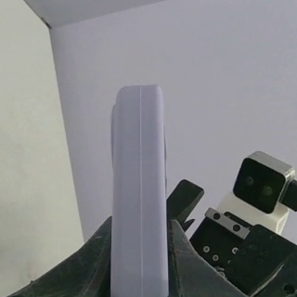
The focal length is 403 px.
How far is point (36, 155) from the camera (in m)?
0.662
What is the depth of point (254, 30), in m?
0.859
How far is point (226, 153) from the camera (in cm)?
84.4
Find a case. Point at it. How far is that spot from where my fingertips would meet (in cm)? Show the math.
Where the fingertips would meet: pixel (145, 226), depth ~ 14.9 cm
Case: pixel (139, 214), depth ~ 9.2 cm
Forward = object depth - fingertip depth = 9.2 - 14.9 = -5.7 cm
Right of the fingertips ~ 0.1 cm
Down from the fingertips ~ -0.9 cm
Distance = sqrt(forward**2 + right**2 + down**2) = sqrt((-5.7)**2 + 0.1**2 + (-0.9)**2) = 5.8 cm
